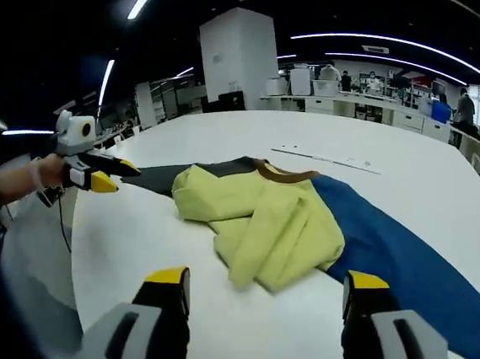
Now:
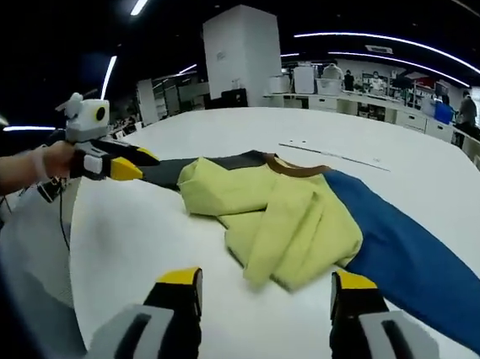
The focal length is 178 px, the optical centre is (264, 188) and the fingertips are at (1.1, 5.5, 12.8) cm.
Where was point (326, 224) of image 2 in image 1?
[310, 229]
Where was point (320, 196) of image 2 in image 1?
[306, 202]
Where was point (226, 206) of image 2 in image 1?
[216, 212]
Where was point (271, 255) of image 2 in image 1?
[255, 259]
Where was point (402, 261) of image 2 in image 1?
[385, 265]
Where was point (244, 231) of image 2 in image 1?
[232, 236]
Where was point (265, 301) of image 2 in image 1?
[249, 301]
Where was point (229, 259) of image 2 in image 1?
[217, 262]
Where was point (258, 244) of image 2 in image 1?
[243, 249]
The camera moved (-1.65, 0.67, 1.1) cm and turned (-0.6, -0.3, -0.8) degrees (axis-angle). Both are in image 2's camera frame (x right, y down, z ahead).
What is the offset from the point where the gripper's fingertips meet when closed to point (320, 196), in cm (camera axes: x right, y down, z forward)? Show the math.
Same point in image 1: (306, 202)
Lens distortion: too large to triangulate
Depth by eye ≈ 23.9 cm
Right of the camera ≈ 7.8 cm
Down from the camera ≈ 1.2 cm
From the fingertips = (right, down, depth) - fingertips = (7.8, 1.2, 23.9) - (1.1, 5.5, 12.8) = (6.7, -4.3, 11.1) cm
Is that point where the fingertips would close? no
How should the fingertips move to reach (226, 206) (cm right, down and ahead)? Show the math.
Same point in image 1: (216, 212)
Lens distortion: small
Corrected for the turn = (216, 212) rotated by (0.6, 0.3, 0.8) degrees = (217, 209)
Shift in x = 217 - 226 = -9 px, too small to triangulate
Depth by eye ≈ 23.4 cm
Right of the camera = (x - centre x) × depth / focal length = (226 - 264) × 23.4 / 178 = -5.0 cm
Down from the camera = (y - centre y) × depth / focal length = (206 - 188) × 23.4 / 178 = 2.4 cm
From the fingertips = (right, down, depth) - fingertips = (-5.0, 2.4, 23.4) - (1.1, 5.5, 12.8) = (-6.1, -3.1, 10.6) cm
Is that point where the fingertips would close? no
